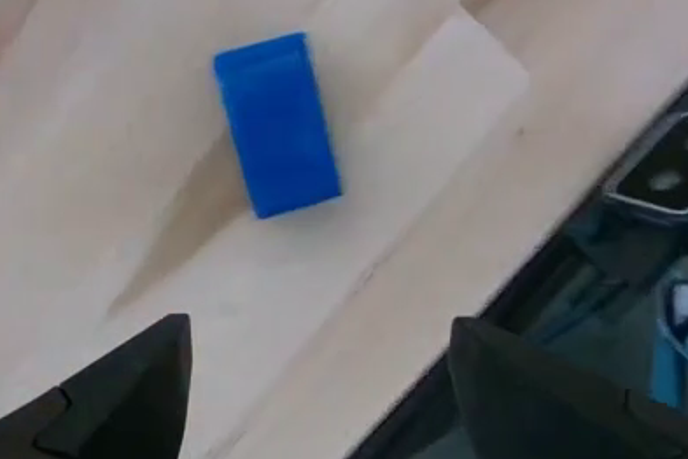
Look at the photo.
The blue block — how wide is it in reality? Report lengths in metres. Just the number.
Answer:
0.035
What is the maximum extent of the blue block? Report lengths in metres. Just the number.
Answer:
0.062
